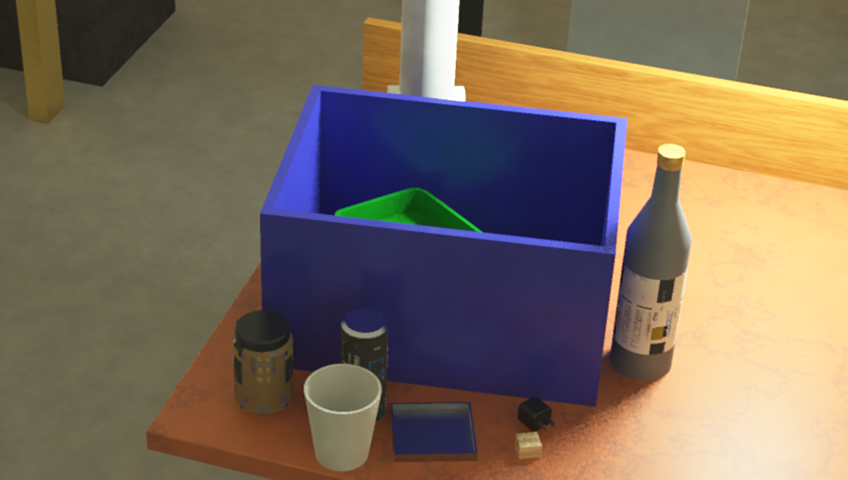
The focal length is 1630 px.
| the charger at (x=535, y=414) z-depth | 1.86 m |
| the block at (x=528, y=445) depth from viewpoint | 1.83 m |
| estimated 3D distance, the spot at pixel (x=313, y=386) to the bottle at (x=653, y=277) | 0.41 m |
| range to the cup at (x=342, y=430) | 1.77 m |
| 3D distance between the spot at pixel (x=159, y=209) and the cup at (x=342, y=430) | 1.92 m |
